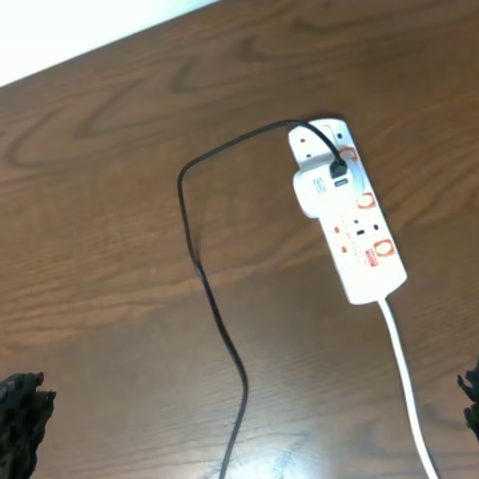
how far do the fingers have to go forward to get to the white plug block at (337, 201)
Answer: ~13.5 inches
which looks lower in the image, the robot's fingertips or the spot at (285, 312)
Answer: the robot's fingertips
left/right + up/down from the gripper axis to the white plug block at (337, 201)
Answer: right: 3.8 inches / down: 3.1 inches
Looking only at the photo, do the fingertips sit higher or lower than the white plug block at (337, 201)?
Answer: lower
